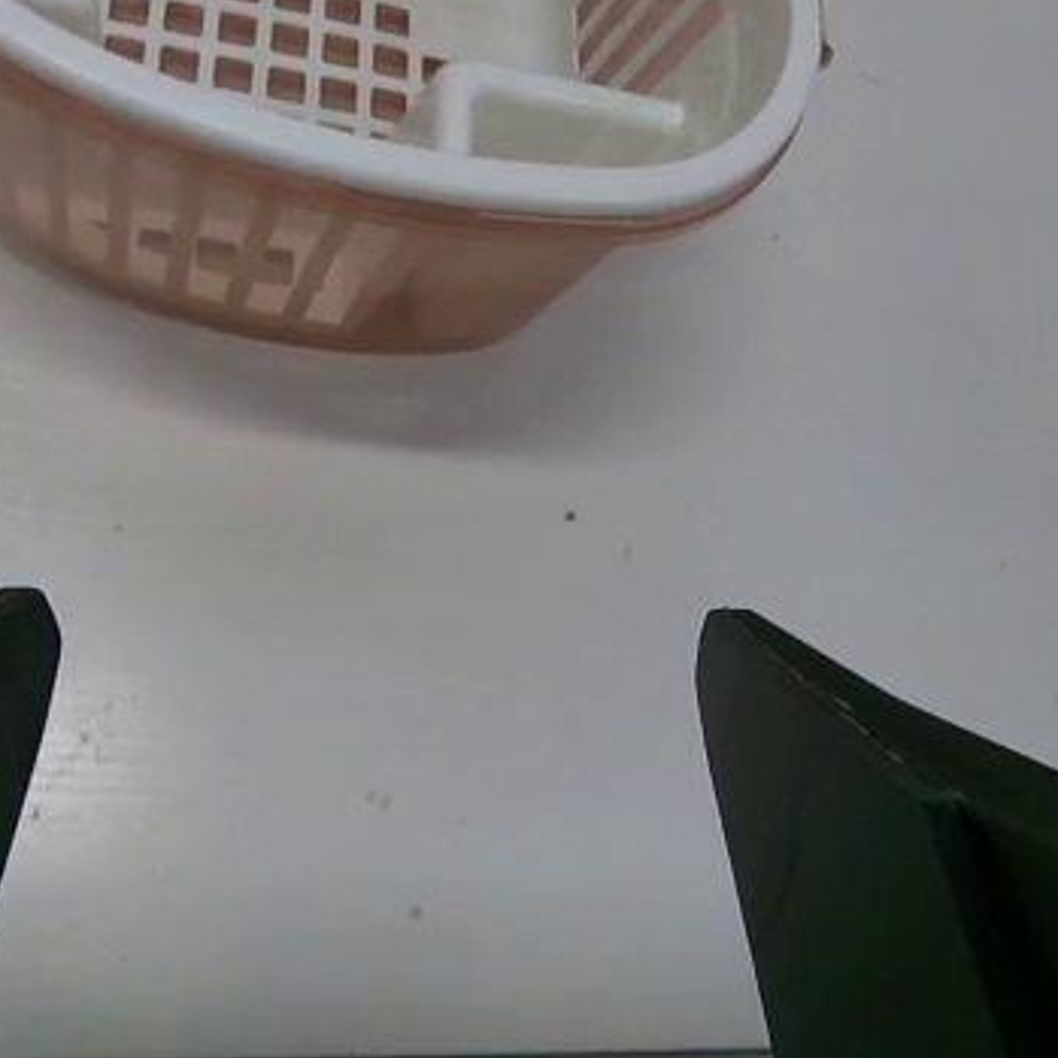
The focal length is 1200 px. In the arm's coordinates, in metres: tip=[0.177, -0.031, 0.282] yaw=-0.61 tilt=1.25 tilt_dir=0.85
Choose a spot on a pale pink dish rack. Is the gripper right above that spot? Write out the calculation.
Pale pink dish rack: at (341, 104)
Where the gripper would land: (155, 806)
Gap right in the image ~ 0.051 m
Gap up in the image ~ 0.281 m
Image right, in the arm's axes = (cos(yaw), sin(yaw)) = (cos(-0.61), sin(-0.61)) = (0.820, -0.573)
Image up, in the arm's axes = (-sin(yaw), cos(yaw)) = (0.573, 0.820)
Move = gap right * image right + gap up * image up = 0.051 * (0.820, -0.573) + 0.281 * (0.573, 0.820) = (0.203, 0.201) m
Goal = tip + move = (0.177, -0.031) + (0.203, 0.201) = (0.380, 0.170) m
Length of the move = sqrt(0.203**2 + 0.201**2) = 0.286 m
Lined up (within 0.02 m)? 0.286 >= 0.02, so no
